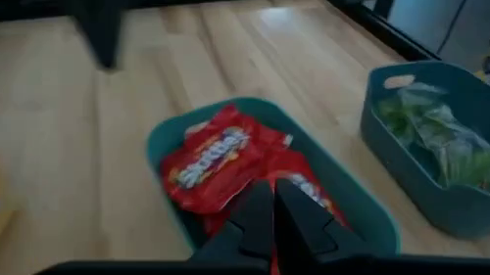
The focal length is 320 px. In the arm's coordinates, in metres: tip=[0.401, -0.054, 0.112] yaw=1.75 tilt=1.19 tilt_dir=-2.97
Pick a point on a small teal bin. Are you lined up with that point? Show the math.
Small teal bin: at (470, 213)
Where the gripper would land if lowered straight down: below the image
Offset right in the image: about 0.146 m
Offset up in the image: about 0.051 m
Image right, in the arm's axes = (cos(yaw), sin(yaw)) = (cos(1.75), sin(1.75)) = (-0.178, 0.984)
Image up, in the arm's axes = (-sin(yaw), cos(yaw)) = (-0.984, -0.178)
Move = offset right * image right + offset up * image up = 0.146 * (-0.178, 0.984) + 0.051 * (-0.984, -0.178) = (-0.076, 0.135) m
Goal = tip + move = (0.401, -0.054) + (-0.076, 0.135) = (0.325, 0.081) m
Length of the move = sqrt((-0.076)^2 + 0.135^2) = 0.155 m
Lined up (within 0.02 m)? 0.155 >= 0.02, so no
